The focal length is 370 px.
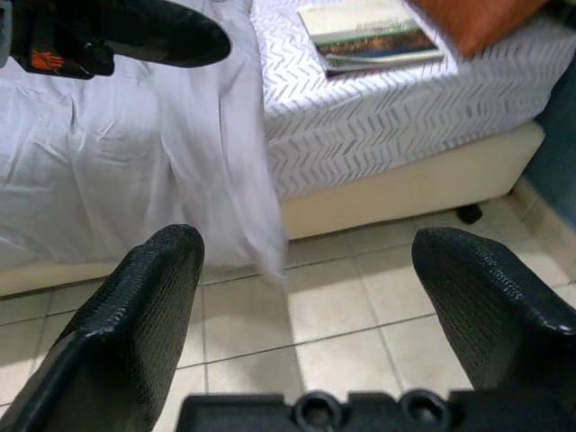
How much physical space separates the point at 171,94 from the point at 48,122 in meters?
0.21

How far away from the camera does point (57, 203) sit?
0.60 meters

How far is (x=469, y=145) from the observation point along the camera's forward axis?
2.451 ft

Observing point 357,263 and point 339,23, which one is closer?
point 339,23

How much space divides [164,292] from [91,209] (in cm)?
61.5

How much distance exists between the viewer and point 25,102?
1.997ft

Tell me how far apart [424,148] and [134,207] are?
0.55 m

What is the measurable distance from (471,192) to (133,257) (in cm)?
93.1

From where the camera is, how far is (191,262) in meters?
0.09

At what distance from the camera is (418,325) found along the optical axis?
80.2 cm

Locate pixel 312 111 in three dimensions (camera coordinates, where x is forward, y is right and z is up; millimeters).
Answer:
(611, 41, 169)

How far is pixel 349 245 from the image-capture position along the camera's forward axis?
0.94 meters

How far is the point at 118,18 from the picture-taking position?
170 millimetres

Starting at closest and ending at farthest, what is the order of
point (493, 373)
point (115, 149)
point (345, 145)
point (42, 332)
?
1. point (493, 373)
2. point (115, 149)
3. point (345, 145)
4. point (42, 332)

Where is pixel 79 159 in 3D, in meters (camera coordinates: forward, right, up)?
(0.551, -0.317, 0.080)

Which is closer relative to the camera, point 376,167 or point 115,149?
point 115,149

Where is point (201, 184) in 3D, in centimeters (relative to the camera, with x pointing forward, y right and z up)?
(61.3, -14.7, 4.7)

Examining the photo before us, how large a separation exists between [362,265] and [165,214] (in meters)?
0.50

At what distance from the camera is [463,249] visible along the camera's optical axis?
8.1 cm

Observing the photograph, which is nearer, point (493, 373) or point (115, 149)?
point (493, 373)

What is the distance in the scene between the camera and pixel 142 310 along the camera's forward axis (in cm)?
6.4

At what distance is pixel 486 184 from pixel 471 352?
0.91m

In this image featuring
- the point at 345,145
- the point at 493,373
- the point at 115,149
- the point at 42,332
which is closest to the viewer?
the point at 493,373
